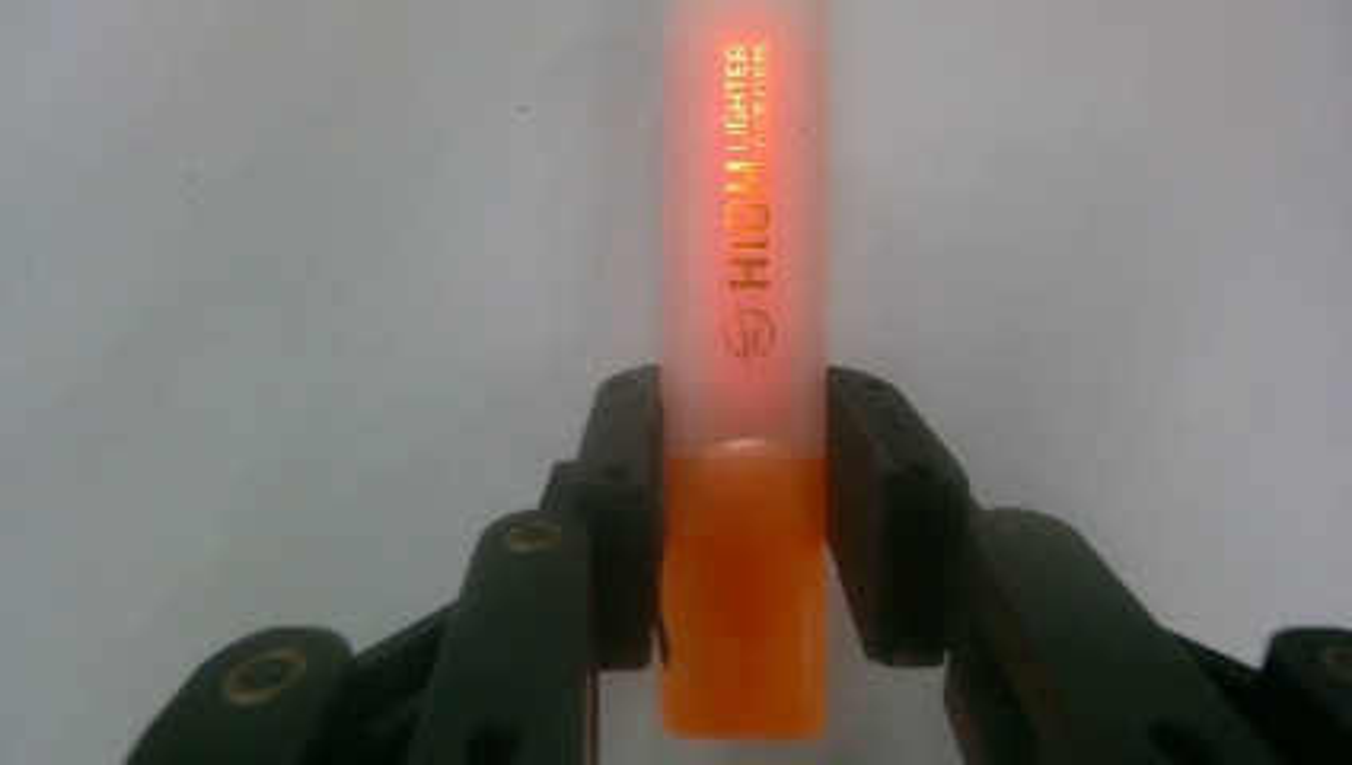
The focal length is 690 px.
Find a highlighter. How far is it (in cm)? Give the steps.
Pixel: (744, 132)
Edges: (661, 369), (824, 369)
Size in pixels = 824 - 661 = 163 px
Actual size ≈ 2.0 cm
Distance from the camera = focal length × actual size / size in pixels = 690 × 2.0 / 163 = 8.5 cm
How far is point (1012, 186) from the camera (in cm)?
13.2
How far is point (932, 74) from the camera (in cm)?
13.4
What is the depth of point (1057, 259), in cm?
13.1
